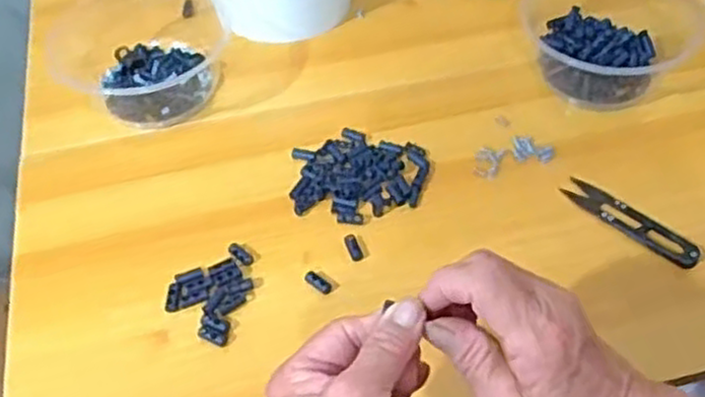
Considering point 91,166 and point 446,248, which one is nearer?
point 446,248

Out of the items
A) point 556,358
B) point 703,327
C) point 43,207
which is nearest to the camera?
point 556,358

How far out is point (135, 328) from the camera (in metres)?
0.47

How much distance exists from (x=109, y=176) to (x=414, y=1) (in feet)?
0.98

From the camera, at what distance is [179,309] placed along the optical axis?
0.47 metres

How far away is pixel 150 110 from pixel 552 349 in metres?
0.40

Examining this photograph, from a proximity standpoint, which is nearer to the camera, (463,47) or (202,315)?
(202,315)

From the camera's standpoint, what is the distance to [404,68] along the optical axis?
61.1 centimetres

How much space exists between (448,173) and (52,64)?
0.31 metres

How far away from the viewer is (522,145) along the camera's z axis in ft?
1.78

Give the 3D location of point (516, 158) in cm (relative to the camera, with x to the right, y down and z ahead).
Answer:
(11.9, -2.8, 53.5)

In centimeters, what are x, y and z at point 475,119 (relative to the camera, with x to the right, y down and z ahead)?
(9.3, -6.0, 56.4)

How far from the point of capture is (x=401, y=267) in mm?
486

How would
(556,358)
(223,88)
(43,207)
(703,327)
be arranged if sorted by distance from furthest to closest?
(223,88) → (43,207) → (703,327) → (556,358)

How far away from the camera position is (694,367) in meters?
0.43

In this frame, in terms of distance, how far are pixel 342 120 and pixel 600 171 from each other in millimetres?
192

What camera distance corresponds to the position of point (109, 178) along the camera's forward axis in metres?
0.54

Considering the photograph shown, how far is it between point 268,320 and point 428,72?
0.824 ft

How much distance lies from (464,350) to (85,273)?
27.1 cm

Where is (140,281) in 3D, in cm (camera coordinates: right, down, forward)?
(-13.5, 5.3, 48.4)

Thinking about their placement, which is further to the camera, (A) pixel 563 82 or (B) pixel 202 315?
(A) pixel 563 82

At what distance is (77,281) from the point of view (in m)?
0.48

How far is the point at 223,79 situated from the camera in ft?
1.99
